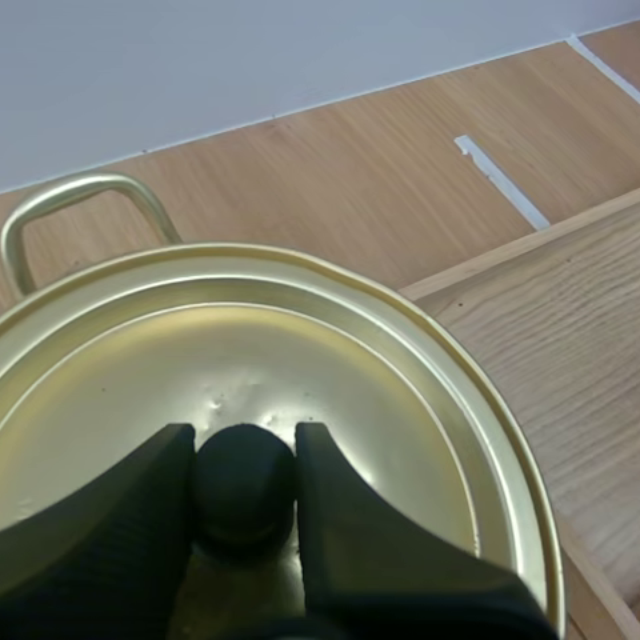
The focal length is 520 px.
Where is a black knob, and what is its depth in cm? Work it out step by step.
Location: (246, 478)
Endpoints: (244, 424), (244, 560)
Size in pixels = 560 - 424 = 136 px
True size: about 2.9 cm
Depth = focal length * true size / size in pixels = 520 * 2.9 / 136 = 11.1 cm
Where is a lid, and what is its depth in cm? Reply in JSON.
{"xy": [107, 387], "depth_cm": 13.8}
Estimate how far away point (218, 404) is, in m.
0.14
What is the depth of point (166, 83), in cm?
26.0
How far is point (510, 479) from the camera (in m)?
0.14
